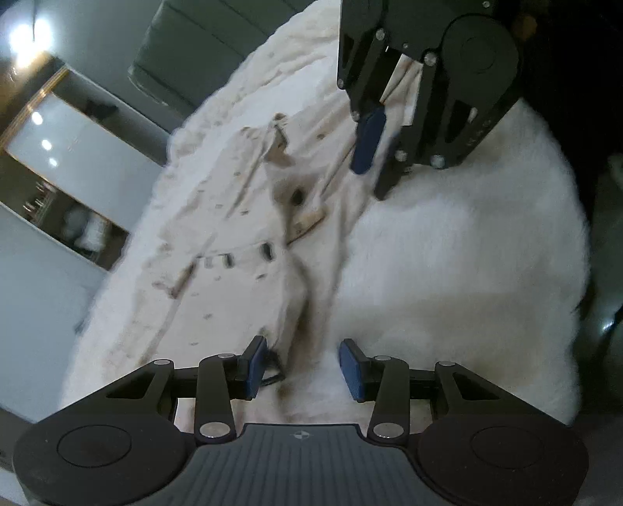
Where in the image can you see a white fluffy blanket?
[448, 273]

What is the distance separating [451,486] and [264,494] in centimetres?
3.4

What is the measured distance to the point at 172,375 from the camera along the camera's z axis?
86 millimetres

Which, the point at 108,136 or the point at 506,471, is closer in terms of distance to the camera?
the point at 506,471

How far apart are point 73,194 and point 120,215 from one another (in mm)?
471

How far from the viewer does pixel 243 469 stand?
0.151 feet

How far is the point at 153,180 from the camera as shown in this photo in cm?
193.6

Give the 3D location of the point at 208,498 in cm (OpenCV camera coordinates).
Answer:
(-1.7, 4.0, 3.7)

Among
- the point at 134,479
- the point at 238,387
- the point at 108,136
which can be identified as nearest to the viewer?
the point at 134,479

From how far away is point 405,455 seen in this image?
5.0cm

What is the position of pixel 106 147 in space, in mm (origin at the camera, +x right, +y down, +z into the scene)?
(-1533, -948, 1685)

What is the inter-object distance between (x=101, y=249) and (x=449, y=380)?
2.574 meters

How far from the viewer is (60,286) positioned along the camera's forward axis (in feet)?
6.013

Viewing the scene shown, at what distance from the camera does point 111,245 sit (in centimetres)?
198.6

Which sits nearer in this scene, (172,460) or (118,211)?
(172,460)

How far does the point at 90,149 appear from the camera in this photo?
5.313ft

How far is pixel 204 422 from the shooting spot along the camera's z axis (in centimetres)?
6.2

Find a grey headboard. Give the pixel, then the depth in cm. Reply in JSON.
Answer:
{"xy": [187, 55], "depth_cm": 112.5}

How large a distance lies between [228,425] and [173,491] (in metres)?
0.025
